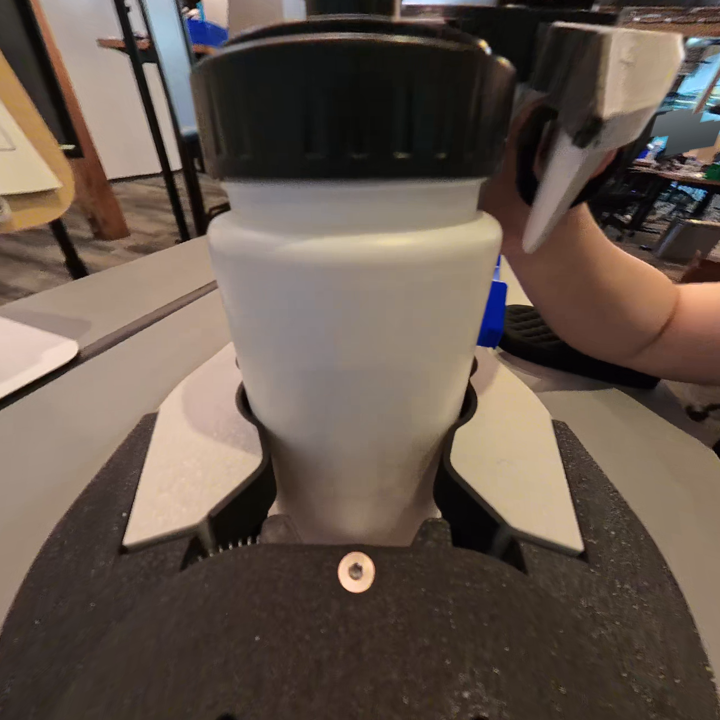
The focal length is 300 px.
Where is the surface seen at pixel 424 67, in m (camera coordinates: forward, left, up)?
(0.043, -0.009, 0.042)

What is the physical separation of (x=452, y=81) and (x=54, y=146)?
365 millimetres

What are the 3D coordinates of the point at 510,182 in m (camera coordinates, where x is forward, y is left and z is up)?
(0.165, -0.082, 0.097)

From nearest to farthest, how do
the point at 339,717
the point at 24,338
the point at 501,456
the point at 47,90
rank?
1. the point at 339,717
2. the point at 501,456
3. the point at 24,338
4. the point at 47,90

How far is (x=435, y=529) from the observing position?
5.9 centimetres

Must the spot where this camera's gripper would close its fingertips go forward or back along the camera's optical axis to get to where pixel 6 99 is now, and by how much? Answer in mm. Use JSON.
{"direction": "forward", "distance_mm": 83}

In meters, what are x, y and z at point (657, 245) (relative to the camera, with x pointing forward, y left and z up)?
(3.299, -3.246, 1.251)

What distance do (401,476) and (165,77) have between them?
0.93 meters

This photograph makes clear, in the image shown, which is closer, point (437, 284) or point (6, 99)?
point (437, 284)

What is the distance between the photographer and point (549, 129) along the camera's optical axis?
109 millimetres

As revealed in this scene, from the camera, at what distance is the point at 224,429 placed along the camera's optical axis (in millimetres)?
80

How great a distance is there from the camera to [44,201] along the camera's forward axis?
0.24 meters

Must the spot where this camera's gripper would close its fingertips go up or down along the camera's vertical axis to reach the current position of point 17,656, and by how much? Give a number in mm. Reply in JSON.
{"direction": "down", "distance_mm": 50}

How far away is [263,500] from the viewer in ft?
0.24

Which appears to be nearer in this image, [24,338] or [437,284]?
[437,284]

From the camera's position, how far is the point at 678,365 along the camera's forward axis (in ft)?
0.96

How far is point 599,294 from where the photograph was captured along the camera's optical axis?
270 millimetres

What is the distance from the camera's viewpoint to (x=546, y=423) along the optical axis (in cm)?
8.5

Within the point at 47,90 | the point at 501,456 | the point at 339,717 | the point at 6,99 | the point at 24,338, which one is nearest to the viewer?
the point at 339,717

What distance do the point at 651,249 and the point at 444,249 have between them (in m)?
4.93

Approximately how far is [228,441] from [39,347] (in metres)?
0.37

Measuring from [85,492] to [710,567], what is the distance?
1.078 feet

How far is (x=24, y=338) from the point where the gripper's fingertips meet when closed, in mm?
383

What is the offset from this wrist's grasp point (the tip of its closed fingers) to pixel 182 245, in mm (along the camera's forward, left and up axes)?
(420, 331, 206)

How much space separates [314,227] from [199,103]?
30mm

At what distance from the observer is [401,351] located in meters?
0.06
